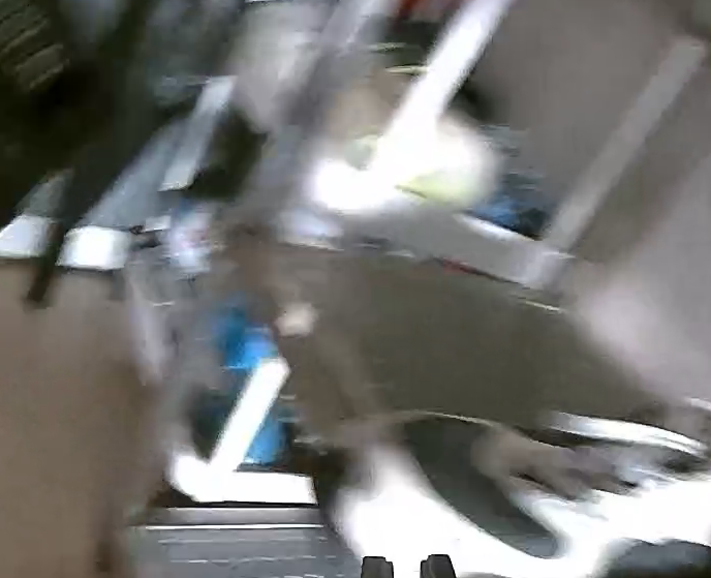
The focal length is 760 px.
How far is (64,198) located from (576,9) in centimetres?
50.8

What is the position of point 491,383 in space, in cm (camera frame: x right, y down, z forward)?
(6.9, 4.8, 38.9)

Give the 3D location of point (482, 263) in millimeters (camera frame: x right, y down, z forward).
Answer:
(87, -18, 530)

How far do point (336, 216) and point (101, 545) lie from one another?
29.8cm

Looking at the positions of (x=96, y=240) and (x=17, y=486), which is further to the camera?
(x=96, y=240)

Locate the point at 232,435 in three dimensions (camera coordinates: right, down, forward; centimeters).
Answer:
(-9.2, 10.7, 56.2)

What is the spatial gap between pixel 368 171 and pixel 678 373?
0.247m

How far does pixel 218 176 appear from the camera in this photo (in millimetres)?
773

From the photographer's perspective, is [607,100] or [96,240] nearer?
[607,100]

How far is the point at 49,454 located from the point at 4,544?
0.113 metres

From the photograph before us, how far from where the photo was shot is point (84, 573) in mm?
540

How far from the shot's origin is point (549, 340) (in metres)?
0.479

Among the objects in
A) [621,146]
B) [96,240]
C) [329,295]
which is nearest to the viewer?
[329,295]

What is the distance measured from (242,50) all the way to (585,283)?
348mm

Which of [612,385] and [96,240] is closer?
[612,385]

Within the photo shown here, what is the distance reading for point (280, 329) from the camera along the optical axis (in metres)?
0.347

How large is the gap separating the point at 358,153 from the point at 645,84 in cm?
23.6

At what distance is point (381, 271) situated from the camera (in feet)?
1.463

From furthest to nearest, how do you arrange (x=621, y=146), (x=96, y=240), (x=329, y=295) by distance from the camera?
1. (x=96, y=240)
2. (x=621, y=146)
3. (x=329, y=295)

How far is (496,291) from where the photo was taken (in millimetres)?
511

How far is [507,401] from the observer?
0.379 meters

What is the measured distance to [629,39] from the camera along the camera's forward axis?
560 mm

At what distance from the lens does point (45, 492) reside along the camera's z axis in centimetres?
59.0
